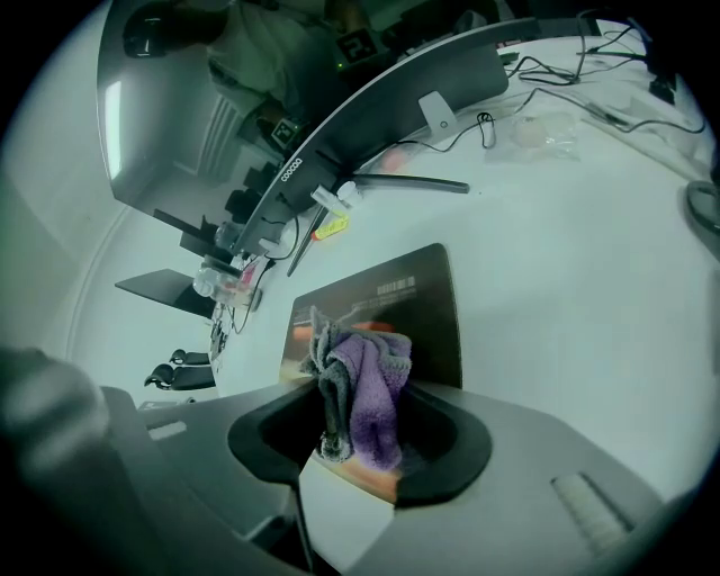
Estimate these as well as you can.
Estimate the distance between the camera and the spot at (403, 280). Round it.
6 inches.

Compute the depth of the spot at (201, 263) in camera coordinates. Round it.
28 inches.

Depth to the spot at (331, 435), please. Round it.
3 inches.

